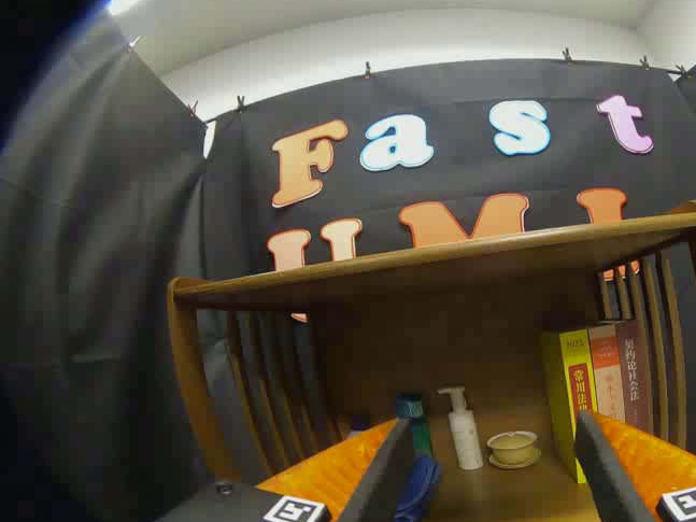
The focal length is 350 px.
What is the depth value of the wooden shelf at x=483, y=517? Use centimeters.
34.8
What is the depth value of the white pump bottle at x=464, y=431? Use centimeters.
52.9
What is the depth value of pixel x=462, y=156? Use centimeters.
104.1
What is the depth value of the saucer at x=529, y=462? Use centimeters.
45.2
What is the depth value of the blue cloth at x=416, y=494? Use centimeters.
39.4
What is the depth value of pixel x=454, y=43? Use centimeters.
123.3
